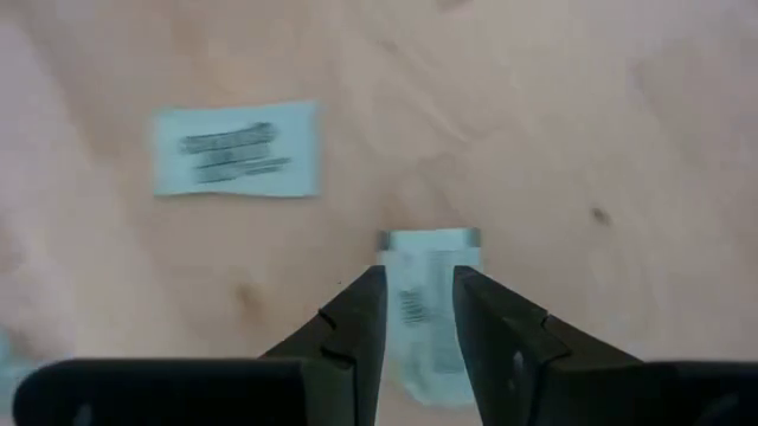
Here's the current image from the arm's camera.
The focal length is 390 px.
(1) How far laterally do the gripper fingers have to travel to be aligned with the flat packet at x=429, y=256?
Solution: Right 0.7 cm.
